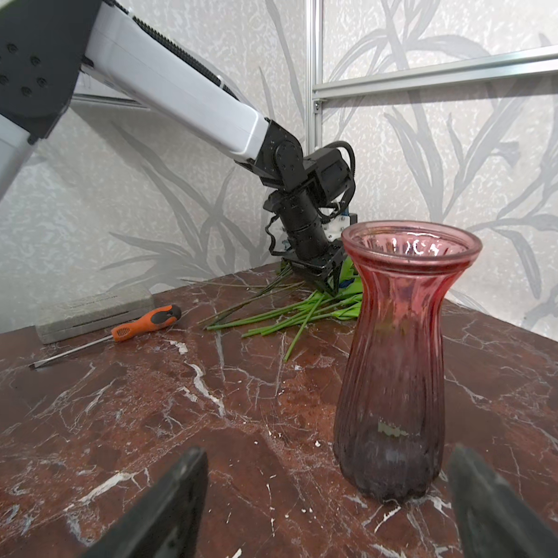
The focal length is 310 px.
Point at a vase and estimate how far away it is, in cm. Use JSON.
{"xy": [412, 258], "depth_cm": 19.2}
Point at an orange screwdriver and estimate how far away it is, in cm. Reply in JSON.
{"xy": [164, 316], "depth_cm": 51.8}
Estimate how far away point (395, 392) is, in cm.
24.0
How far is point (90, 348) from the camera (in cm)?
47.4
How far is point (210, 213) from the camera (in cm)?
76.2
